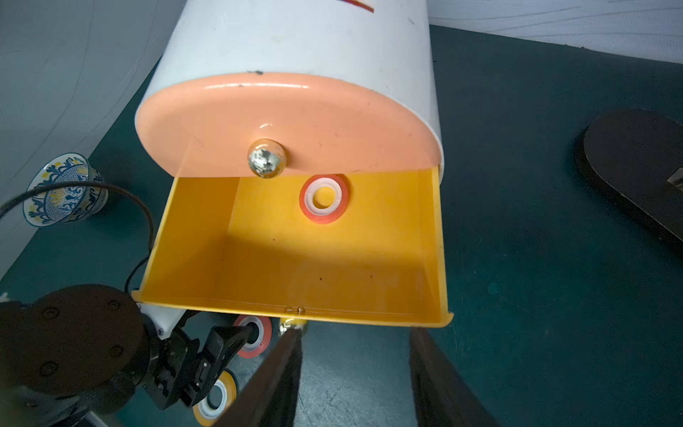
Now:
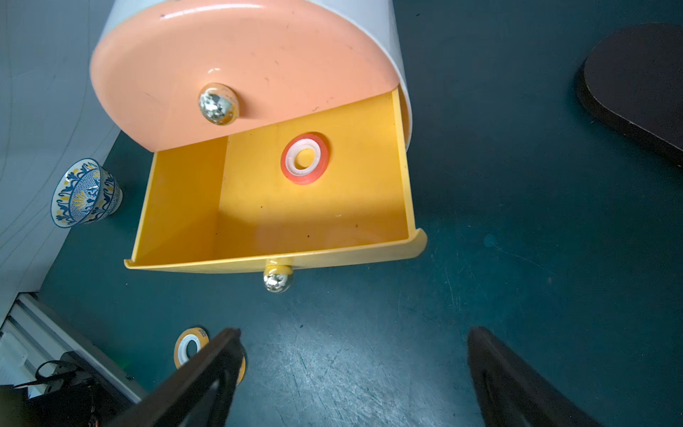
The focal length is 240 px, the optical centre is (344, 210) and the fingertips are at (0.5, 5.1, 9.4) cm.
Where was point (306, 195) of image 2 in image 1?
[322, 234]
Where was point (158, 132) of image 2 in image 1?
[190, 165]
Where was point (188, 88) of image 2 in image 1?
[239, 139]
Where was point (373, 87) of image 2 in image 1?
[417, 163]
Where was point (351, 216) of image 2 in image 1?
[367, 265]
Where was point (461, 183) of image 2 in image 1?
[469, 229]
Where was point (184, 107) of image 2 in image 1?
[228, 152]
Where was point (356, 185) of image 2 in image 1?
[374, 234]
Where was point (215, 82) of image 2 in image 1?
[268, 138]
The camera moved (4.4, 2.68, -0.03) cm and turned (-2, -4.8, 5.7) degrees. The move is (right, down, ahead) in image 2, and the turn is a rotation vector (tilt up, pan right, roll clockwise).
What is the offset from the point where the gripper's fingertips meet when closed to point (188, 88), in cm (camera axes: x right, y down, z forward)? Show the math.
Match in image 1: (239, 139)
Lens distortion: small
Without the rotation = (239, 139) rotated by (2, 4.8, -5.7) degrees = (255, 142)
Disparity in x = 255 - 188 = 67 px
Pixels from centre = 255 - 344 = -89 px
Depth = (focal length * move right - pixels from centre * move ahead) / disparity = (240 * 4.4 - (-89) * (-0.03)) / 67 = (1056 - 2.67) / 67 = 1053.33 / 67 = 15.7 cm
Right of the camera: about -10.2 cm
Down from the camera: about -7.5 cm
Offset = (right, down, depth) - fingertips = (-10.2, -7.5, 15.7) - (0.5, 5.1, 9.4) = (-10.7, -12.6, 6.3) cm
Between the fingers? no
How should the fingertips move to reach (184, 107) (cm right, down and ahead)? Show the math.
Match in image 1: (228, 152)
Lens distortion: small
Without the rotation = (228, 152) rotated by (2, 4.8, -5.7) degrees = (246, 156)
Disparity in x = 246 - 184 = 62 px
Pixels from centre = 246 - 344 = -98 px
Depth = (focal length * move right - pixels from centre * move ahead) / disparity = (240 * 4.4 - (-98) * (-0.03)) / 62 = (1056 - 2.94) / 62 = 1053.06 / 62 = 17.0 cm
Right of the camera: about -11.4 cm
Down from the camera: about -6.9 cm
Offset = (right, down, depth) - fingertips = (-11.4, -6.9, 17.0) - (0.5, 5.1, 9.4) = (-11.9, -12.0, 7.6) cm
Between the fingers? no
